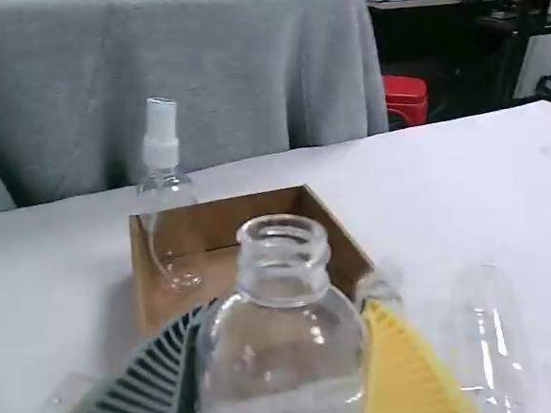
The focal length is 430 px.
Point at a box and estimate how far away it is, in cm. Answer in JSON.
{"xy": [200, 232], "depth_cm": 37.9}
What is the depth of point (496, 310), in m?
0.325
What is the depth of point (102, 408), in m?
0.104
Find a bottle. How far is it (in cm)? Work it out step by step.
Position in the image: (282, 342)
Edges: (199, 331), (366, 334)
Size in the image = sqrt((366 - 199)^2 + (334 - 331)^2) = 167 px
Real size ≈ 5.1 cm
Depth = focal length * real size / size in the image = 430 * 5.1 / 167 = 13.1 cm
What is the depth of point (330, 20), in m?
0.480
